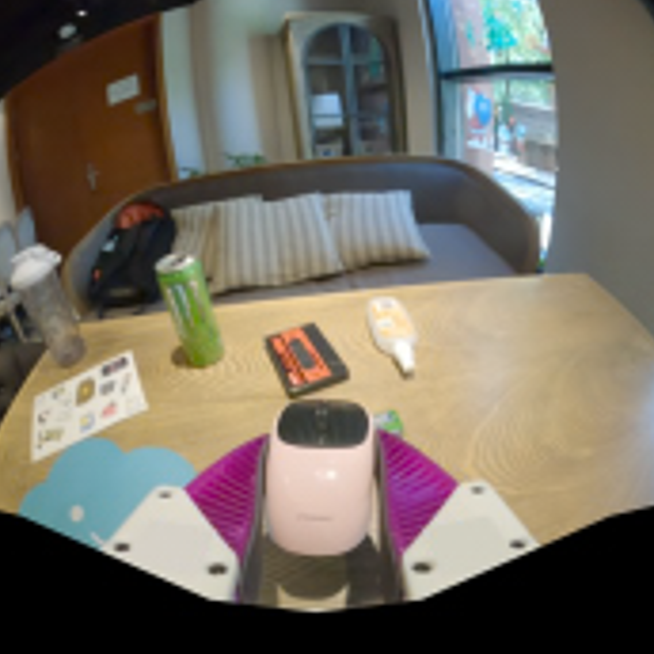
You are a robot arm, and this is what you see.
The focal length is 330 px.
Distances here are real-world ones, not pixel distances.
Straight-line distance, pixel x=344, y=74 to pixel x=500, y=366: 96 in.
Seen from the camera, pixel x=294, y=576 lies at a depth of 8 in.
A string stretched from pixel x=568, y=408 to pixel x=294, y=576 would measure 14 in.
